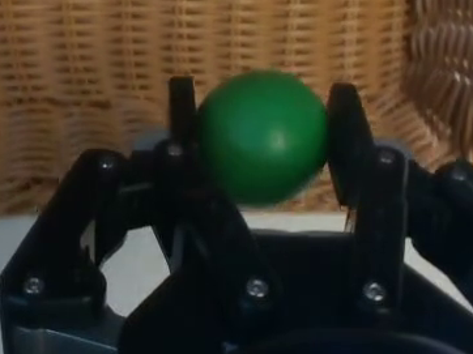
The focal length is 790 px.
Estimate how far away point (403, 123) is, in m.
0.368
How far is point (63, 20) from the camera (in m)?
0.355
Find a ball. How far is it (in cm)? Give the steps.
Pixel: (263, 139)
Endpoints: (261, 71), (261, 207)
Apparent size = 207 − 71 = 136 px
Physical size ≈ 3.6 cm
Distance from the camera = focal length × physical size / apparent size = 790 × 3.6 / 136 = 20.9 cm
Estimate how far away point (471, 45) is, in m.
0.336
